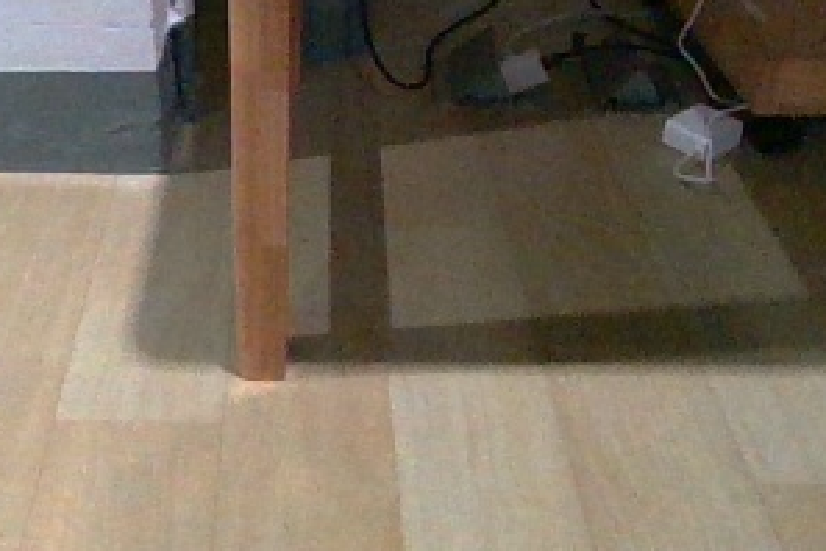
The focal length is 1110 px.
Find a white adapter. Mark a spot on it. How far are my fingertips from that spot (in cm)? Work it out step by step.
Where the fingertips would meet: at (413, 377), depth: about 10.2 cm
White adapter: at (702, 134), depth: about 109.4 cm
Forward = object depth - fingertip depth = 109.4 - 10.2 = 99.2 cm
Right of the fingertips: about 37.2 cm
Down from the fingertips: about -3.0 cm
Straight-line distance = sqrt(forward^2 + right^2 + down^2) = sqrt(99.2^2 + 37.2^2 + (-3.0)^2) = 106.0 cm
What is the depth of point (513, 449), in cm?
77.7
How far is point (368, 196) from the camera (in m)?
1.035
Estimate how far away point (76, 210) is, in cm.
100.9
